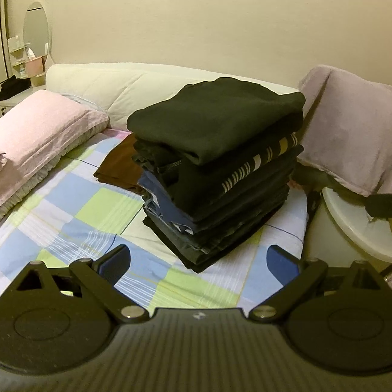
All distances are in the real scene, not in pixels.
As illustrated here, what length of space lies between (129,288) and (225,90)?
1.612 feet

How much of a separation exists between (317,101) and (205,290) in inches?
23.28

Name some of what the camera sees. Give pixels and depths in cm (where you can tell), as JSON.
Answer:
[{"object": "checked bed sheet", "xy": [61, 223], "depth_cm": 57.8}, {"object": "oval mirror", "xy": [36, 30]}, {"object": "pink blanket", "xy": [363, 126], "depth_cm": 49.1}, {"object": "round white table", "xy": [360, 232], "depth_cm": 53.7}, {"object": "white headboard", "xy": [131, 87], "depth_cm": 81.9}, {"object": "brown garment", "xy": [120, 169], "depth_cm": 73.0}]

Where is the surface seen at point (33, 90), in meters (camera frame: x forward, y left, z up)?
(1.198, 1.213, 0.775)

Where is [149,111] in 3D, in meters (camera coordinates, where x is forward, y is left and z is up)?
(0.427, 0.095, 0.172)

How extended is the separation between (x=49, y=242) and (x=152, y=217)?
31.2cm

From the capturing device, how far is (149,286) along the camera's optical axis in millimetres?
464

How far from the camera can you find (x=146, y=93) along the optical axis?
80.5cm

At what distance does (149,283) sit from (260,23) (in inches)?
36.54

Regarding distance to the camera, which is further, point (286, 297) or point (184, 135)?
point (184, 135)

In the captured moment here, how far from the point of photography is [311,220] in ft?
2.77

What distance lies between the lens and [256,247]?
0.54 meters

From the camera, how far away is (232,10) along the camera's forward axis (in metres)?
0.63

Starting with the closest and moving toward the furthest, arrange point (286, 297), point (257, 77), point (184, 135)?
point (286, 297) < point (184, 135) < point (257, 77)

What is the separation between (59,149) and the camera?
2.311 feet

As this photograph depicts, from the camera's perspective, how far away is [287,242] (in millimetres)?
541

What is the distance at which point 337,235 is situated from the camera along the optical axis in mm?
606

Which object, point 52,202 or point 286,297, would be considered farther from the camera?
point 52,202
